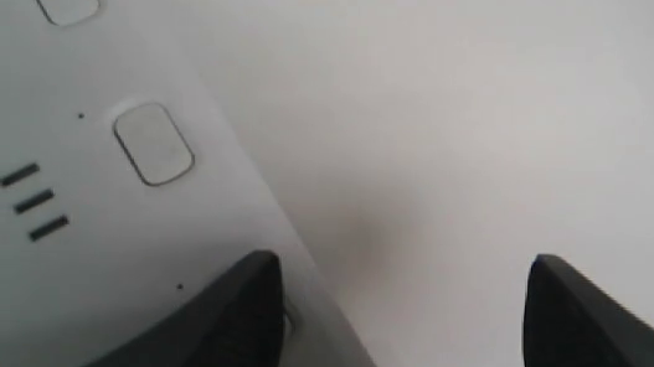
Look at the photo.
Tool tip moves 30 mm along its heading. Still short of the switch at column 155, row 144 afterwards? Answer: no
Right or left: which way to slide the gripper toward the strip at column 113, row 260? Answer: That's left.
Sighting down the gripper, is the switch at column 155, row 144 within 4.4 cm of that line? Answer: no
